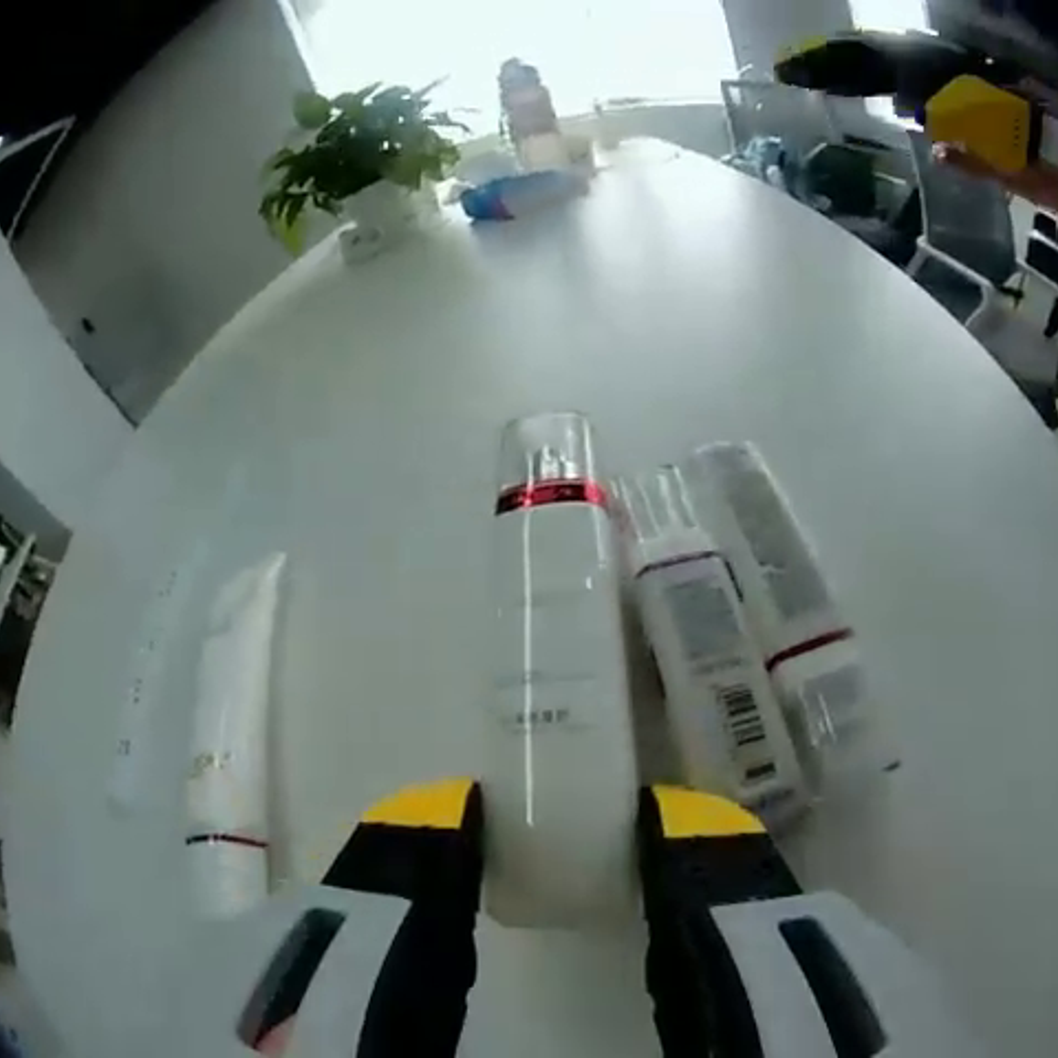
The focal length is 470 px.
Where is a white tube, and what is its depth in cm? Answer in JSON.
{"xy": [560, 770], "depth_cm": 9.4}
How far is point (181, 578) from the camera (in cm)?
26.1
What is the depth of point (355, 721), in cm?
17.1
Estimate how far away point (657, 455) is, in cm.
20.5
